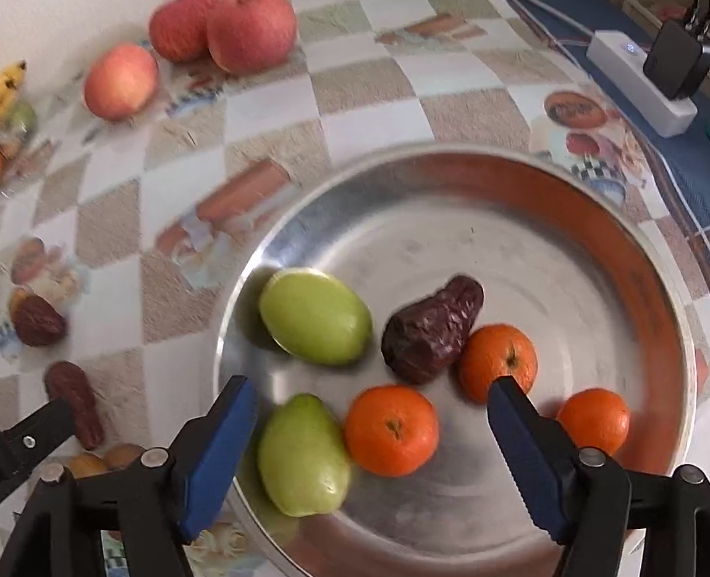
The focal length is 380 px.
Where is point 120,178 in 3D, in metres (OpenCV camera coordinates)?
(-0.172, -0.079, 0.231)

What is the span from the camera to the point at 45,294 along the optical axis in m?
0.210

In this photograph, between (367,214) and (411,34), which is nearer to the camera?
(367,214)

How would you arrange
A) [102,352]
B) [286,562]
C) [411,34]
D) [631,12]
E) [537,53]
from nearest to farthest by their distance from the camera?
[286,562]
[102,352]
[537,53]
[411,34]
[631,12]

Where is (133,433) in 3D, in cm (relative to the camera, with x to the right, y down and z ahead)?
(-12.3, 8.0, 17.2)

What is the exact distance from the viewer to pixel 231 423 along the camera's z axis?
0.300ft

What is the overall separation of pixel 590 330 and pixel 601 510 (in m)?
0.141

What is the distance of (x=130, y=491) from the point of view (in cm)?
6.1

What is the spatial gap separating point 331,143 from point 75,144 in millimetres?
255

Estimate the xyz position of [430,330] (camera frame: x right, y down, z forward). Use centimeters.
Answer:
(2.9, 1.6, 14.2)

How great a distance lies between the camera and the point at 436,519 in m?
0.146

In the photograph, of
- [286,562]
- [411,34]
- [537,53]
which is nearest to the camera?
[286,562]

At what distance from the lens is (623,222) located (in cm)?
15.5

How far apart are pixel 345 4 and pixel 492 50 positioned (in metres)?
0.152

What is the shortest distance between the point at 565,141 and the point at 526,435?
0.202m

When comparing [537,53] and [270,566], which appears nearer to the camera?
[270,566]

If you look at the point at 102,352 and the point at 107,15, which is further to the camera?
the point at 107,15

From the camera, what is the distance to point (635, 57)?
8.39 inches

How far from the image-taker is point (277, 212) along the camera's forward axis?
173 millimetres

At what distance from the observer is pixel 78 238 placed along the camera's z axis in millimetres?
220

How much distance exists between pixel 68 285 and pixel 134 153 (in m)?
0.109

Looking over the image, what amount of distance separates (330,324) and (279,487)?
0.225 ft

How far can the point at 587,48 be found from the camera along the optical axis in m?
0.254
